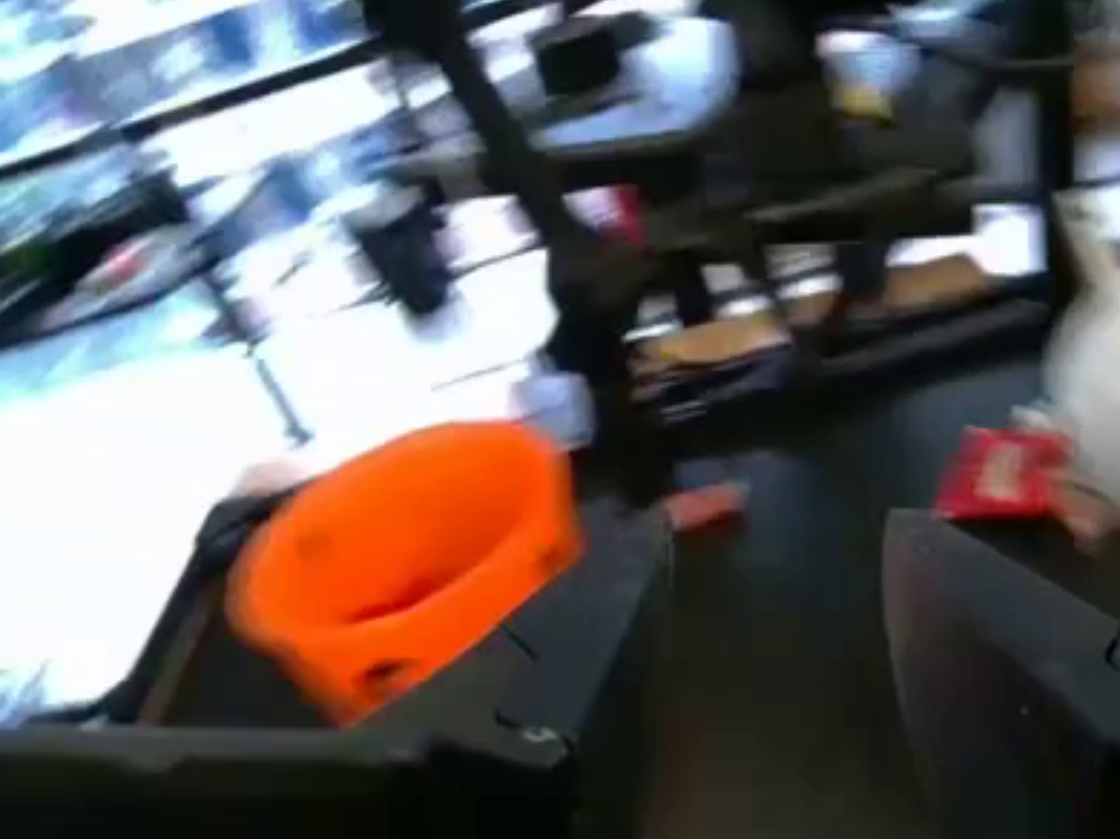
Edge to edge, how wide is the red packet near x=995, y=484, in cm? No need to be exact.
The red packet near x=995, y=484: about 6cm.

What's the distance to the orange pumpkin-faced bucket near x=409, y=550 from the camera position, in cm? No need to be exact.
The orange pumpkin-faced bucket near x=409, y=550 sits about 59cm away.

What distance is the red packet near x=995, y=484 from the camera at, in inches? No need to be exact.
The red packet near x=995, y=484 sits about 23in away.

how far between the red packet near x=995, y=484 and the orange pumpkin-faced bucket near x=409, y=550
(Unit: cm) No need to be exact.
~37cm

